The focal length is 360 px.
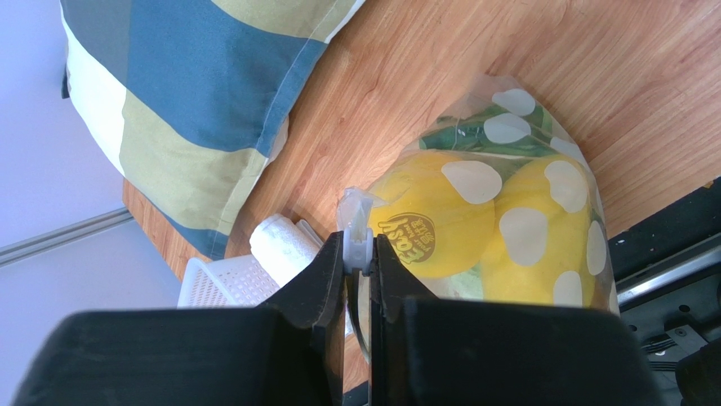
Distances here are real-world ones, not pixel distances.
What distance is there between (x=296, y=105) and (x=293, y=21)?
0.167m

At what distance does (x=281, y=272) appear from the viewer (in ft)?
1.588

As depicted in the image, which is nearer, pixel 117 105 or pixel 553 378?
pixel 553 378

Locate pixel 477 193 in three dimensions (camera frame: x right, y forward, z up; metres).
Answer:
(0.062, 0.185, 0.004)

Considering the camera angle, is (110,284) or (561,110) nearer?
(561,110)

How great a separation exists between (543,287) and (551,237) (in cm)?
2.7

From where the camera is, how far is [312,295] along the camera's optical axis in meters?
0.085

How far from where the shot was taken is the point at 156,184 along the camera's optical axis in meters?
0.468

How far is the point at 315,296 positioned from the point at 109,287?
100.1 cm

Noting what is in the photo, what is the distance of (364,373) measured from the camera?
56.0cm

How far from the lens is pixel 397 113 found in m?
0.371

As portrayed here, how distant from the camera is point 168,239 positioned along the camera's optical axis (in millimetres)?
865

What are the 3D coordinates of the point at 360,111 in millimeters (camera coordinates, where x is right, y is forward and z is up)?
(5, 398, 99)

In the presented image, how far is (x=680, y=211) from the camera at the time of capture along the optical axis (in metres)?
0.262

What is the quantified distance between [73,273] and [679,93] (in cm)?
111.0

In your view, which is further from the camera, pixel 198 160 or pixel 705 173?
pixel 198 160

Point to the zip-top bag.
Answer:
(516, 110)

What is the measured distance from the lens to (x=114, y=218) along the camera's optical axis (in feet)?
3.155
